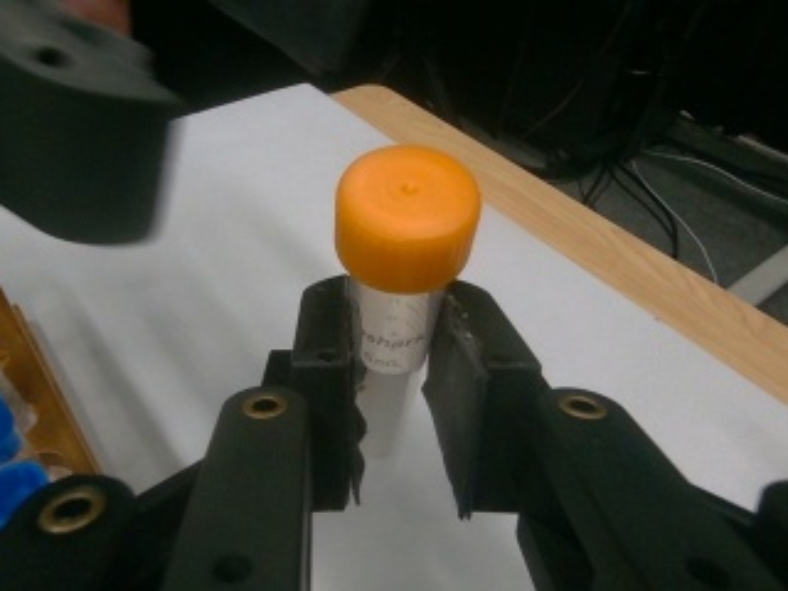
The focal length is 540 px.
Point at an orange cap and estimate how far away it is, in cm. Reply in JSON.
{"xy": [407, 190], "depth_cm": 6.4}
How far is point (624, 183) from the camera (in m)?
1.635
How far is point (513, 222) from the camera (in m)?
0.413
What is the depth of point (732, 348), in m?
0.360
